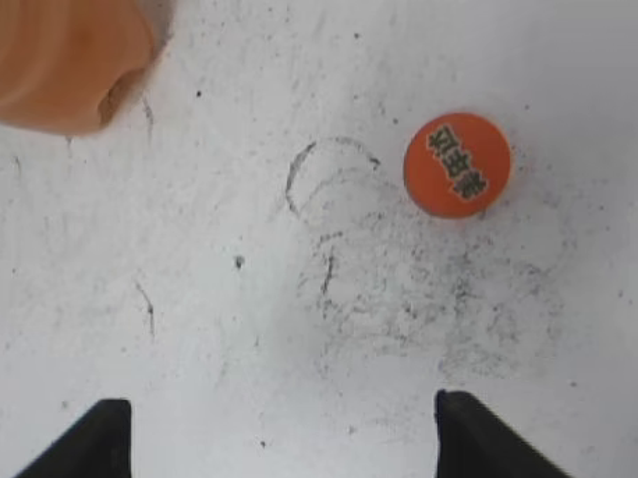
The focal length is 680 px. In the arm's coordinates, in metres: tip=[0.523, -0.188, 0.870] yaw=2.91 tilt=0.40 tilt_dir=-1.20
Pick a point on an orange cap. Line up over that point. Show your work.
Orange cap: at (457, 165)
Going straight down, the gripper lands at: (348, 363)
Gap right in the picture ≈ 0.031 m
Gap up in the picture ≈ 0.059 m
Picture right, in the arm's axes = (cos(yaw), sin(yaw)) = (cos(2.91), sin(2.91)) = (-0.973, 0.230)
Picture up, in the arm's axes = (-sin(yaw), cos(yaw)) = (-0.230, -0.973)
Move = gap right · picture right + gap up · picture up = 0.031 · (-0.973, 0.230) + 0.059 · (-0.230, -0.973) = (-0.044, -0.050) m
Target = tip + move = (0.523, -0.188) + (-0.044, -0.050) = (0.479, -0.238) m
Distance to move = √((-0.044)² + (-0.050)²) = 0.067 m
Already lined up (within 0.02 m)? 0.067 ≥ 0.02, so no
